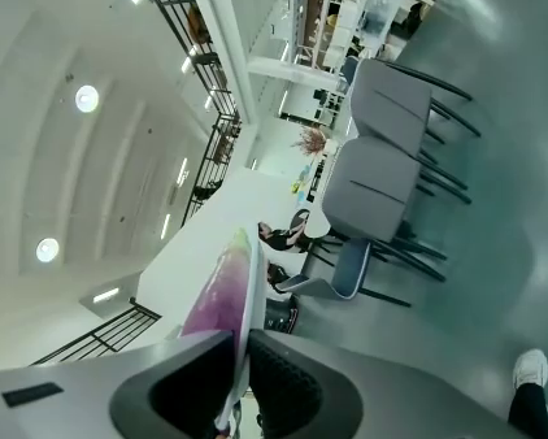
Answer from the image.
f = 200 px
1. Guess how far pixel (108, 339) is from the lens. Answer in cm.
269.2 cm
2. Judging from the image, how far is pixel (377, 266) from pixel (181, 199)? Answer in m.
8.055 m
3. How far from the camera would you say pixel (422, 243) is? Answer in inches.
45.3 in
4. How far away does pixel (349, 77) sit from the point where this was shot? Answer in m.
1.317 m
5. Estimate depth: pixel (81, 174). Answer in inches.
148.3 in
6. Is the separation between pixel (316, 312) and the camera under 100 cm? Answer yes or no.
no
